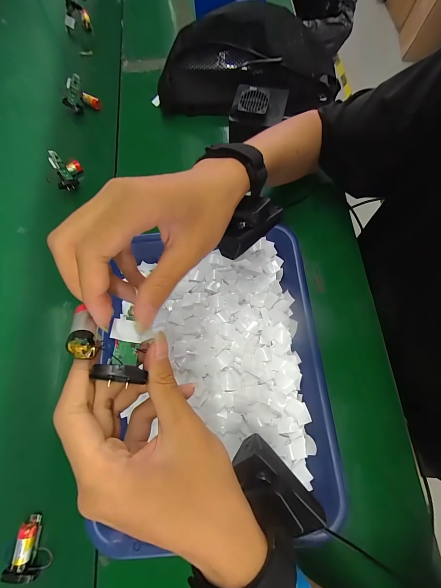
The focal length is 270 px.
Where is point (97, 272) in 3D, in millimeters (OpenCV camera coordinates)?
(-68, -12, 149)

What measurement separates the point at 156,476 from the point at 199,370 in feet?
0.594

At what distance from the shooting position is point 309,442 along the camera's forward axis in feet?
0.918

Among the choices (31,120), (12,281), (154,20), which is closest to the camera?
(12,281)

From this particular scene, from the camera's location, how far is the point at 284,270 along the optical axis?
1.128 feet

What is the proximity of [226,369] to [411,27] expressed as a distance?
2159 mm

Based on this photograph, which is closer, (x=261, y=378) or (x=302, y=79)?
(x=261, y=378)

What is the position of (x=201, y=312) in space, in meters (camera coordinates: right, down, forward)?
(-0.023, 0.023, 0.329)

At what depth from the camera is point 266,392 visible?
0.984 ft

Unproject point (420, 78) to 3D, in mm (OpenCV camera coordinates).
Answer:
(164, -177, 221)

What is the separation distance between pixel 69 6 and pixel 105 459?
29.64 inches

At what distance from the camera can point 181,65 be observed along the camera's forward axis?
413mm

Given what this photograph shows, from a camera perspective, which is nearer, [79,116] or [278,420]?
[278,420]

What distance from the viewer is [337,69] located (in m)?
1.501

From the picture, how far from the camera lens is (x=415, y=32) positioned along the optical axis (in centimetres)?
143.8

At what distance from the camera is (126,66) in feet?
1.622

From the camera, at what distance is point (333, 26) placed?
810mm

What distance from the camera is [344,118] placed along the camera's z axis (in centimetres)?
28.4

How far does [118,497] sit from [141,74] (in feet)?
2.045

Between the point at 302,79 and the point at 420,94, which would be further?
the point at 302,79

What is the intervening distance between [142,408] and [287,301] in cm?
20.4

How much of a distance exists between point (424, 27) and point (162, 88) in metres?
1.872

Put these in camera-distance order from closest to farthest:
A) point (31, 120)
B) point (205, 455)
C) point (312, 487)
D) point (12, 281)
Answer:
point (205, 455)
point (312, 487)
point (12, 281)
point (31, 120)
